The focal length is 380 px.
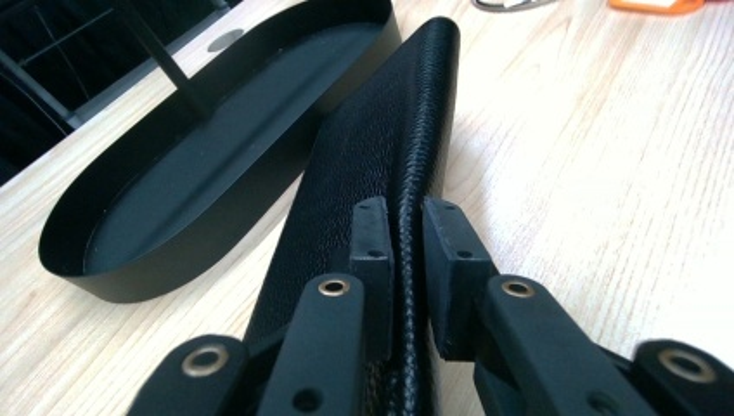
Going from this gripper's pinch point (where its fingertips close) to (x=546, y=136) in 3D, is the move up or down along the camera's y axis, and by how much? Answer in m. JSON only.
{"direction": "up", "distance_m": 0.041}

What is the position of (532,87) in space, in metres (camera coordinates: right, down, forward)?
(0.093, -0.067, 0.208)

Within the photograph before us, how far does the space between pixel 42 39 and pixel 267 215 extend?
1677 millimetres

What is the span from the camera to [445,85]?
0.525ft

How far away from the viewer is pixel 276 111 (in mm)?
290

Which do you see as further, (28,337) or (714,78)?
(28,337)

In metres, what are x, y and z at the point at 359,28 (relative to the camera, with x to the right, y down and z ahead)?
(-0.005, -0.155, 0.324)

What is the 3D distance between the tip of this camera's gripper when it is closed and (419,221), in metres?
0.006

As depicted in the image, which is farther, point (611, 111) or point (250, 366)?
point (611, 111)

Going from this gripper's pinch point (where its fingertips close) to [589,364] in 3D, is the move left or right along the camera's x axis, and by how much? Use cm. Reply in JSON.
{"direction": "right", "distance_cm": 2.1}

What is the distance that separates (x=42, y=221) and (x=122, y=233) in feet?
0.391

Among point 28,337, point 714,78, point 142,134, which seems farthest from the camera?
point 142,134

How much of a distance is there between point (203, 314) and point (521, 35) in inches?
9.93

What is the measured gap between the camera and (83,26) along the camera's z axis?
4.540 ft

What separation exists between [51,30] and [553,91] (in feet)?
5.837

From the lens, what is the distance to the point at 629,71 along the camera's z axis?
19.0 cm

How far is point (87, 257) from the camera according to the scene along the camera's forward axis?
248 millimetres

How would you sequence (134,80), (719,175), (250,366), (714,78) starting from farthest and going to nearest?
(134,80), (714,78), (719,175), (250,366)

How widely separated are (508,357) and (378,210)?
5.0 centimetres

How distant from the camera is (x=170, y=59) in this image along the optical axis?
0.281 m

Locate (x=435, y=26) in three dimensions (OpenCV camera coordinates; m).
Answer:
(0.034, -0.086, 0.179)

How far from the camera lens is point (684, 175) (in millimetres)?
145

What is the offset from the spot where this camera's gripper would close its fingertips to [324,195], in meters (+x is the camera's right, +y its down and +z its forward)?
(-0.029, -0.012, 0.060)

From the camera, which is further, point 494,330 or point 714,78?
point 714,78

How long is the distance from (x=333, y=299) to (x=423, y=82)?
0.400 ft

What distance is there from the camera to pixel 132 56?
1.512m

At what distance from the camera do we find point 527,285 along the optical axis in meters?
0.072
